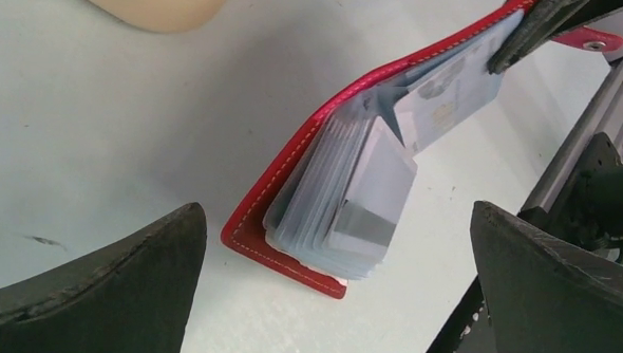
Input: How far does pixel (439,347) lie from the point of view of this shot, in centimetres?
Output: Around 27.5 cm
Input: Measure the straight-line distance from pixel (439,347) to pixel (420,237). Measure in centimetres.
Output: Around 6.7 cm
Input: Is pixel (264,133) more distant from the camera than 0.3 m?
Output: No
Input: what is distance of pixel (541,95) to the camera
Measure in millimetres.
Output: Around 429 mm
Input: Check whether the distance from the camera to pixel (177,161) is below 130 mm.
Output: No
